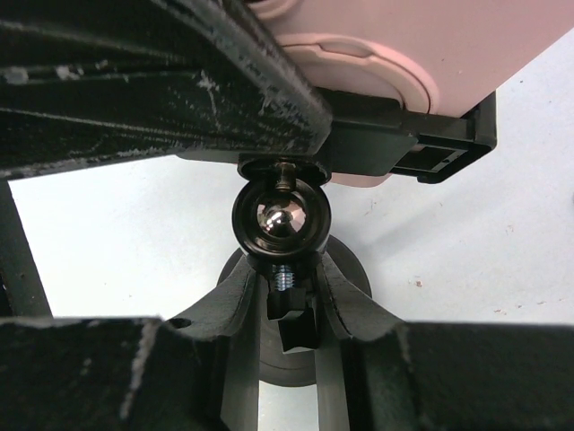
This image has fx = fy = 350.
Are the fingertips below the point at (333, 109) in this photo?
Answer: Yes.
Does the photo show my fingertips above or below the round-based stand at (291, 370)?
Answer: Above.
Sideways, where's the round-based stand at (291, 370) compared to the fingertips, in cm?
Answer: 0.2 cm to the right.
